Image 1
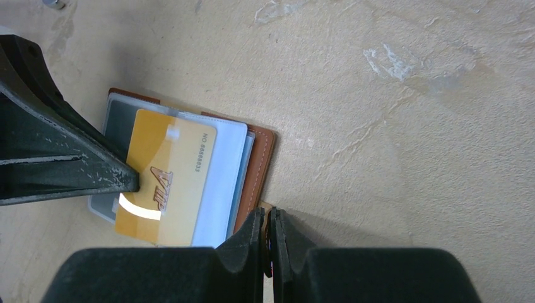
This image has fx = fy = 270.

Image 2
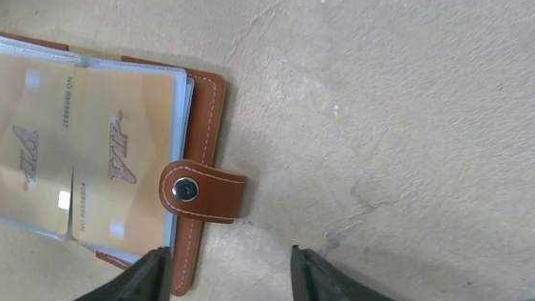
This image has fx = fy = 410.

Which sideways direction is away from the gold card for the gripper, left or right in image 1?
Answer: Right
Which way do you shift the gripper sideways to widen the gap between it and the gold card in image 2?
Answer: Right
